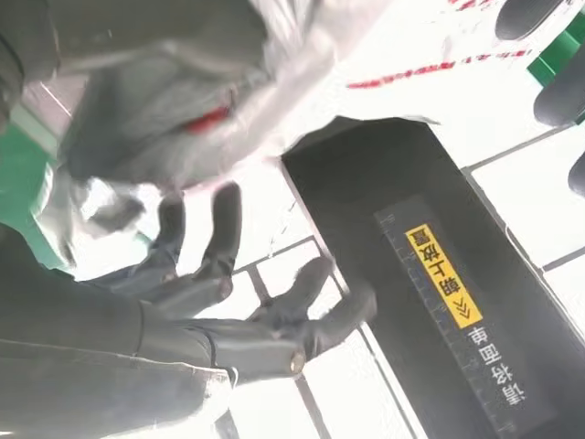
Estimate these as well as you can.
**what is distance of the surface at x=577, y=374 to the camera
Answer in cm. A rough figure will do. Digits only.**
32

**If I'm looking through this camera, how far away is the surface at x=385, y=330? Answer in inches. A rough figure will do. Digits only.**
13

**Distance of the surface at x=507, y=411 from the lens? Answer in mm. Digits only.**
311

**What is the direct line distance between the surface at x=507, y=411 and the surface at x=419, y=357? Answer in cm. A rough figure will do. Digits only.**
7

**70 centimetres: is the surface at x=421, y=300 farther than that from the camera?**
No

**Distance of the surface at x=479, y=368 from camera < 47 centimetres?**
Yes

